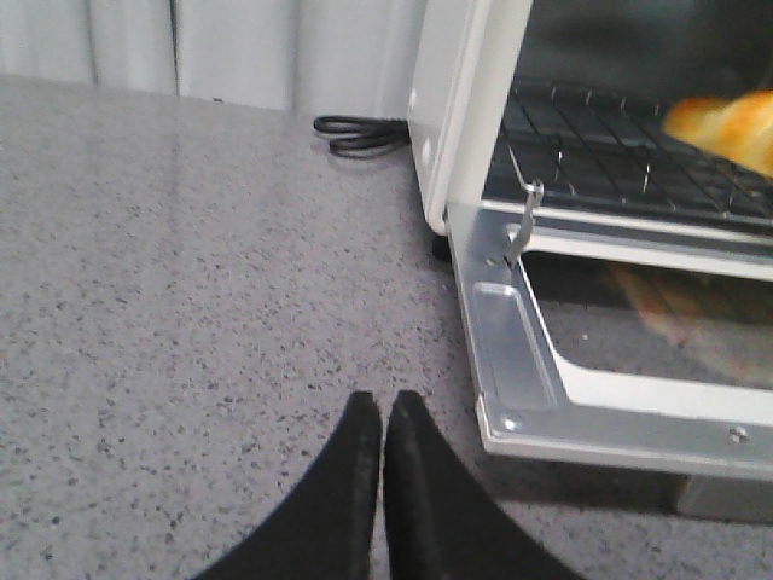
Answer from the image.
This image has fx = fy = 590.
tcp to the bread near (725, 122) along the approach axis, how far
about 22 centimeters
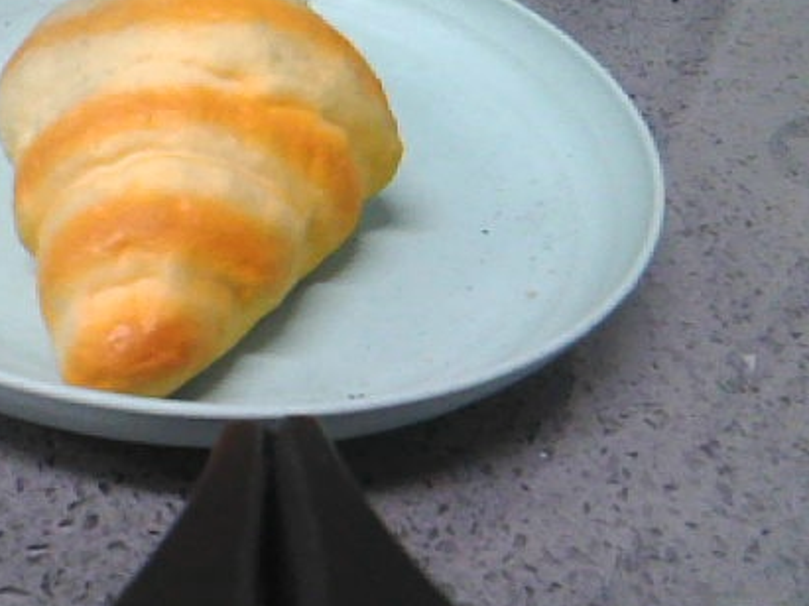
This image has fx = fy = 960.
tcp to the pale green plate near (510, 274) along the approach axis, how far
about 9 centimeters
